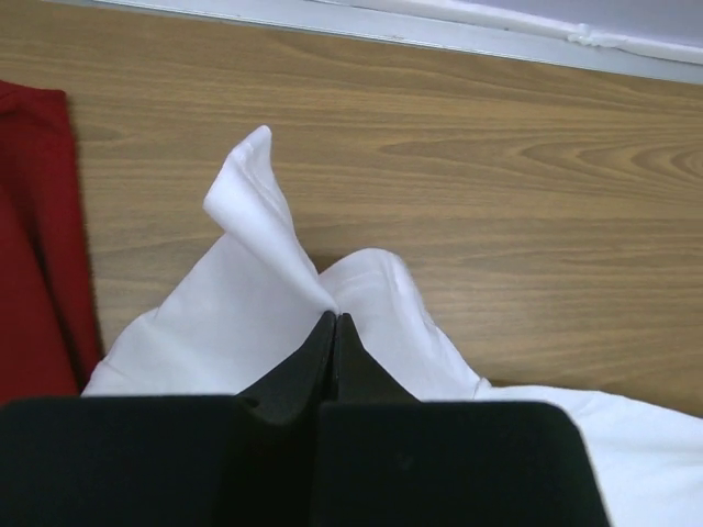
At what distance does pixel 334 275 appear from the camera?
0.24m

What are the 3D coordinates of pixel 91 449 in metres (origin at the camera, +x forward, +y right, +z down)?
(0.031, -0.019, 0.013)

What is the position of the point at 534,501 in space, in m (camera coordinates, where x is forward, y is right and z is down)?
(0.029, 0.012, 0.016)

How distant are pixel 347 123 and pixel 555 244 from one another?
157 millimetres

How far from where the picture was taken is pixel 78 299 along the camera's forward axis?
8.37 inches

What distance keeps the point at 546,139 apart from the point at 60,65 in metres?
0.30

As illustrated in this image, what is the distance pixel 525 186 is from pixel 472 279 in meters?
0.07

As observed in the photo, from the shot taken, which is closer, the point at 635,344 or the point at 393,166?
the point at 393,166

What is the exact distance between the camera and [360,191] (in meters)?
0.26

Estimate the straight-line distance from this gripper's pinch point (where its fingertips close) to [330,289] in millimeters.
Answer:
88

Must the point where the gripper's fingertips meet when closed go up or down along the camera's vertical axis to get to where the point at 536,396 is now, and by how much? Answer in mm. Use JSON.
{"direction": "down", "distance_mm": 60}

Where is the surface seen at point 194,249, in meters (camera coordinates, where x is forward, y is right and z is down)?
(0.237, -0.088, -0.011)

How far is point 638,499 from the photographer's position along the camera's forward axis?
10.72 inches

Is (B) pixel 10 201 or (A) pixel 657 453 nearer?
(B) pixel 10 201

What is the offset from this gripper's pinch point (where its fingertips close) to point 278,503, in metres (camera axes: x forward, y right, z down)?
(-0.095, -0.003, 0.011)

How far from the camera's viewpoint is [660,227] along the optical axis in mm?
305

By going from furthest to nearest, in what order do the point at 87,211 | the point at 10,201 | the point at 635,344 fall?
the point at 635,344, the point at 87,211, the point at 10,201

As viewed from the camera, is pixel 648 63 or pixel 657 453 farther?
pixel 648 63

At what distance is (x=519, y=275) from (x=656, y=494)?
0.17m

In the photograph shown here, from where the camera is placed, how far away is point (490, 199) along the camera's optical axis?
0.911ft

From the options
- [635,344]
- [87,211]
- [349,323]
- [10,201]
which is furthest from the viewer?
[635,344]

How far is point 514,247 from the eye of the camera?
0.914 feet

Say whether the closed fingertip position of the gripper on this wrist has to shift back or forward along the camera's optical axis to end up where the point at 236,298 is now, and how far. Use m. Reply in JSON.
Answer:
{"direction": "forward", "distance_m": 0.081}

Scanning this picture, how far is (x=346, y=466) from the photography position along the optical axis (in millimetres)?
30

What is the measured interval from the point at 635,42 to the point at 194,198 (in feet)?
1.07

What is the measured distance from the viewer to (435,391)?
244 mm

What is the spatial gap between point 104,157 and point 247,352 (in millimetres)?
131
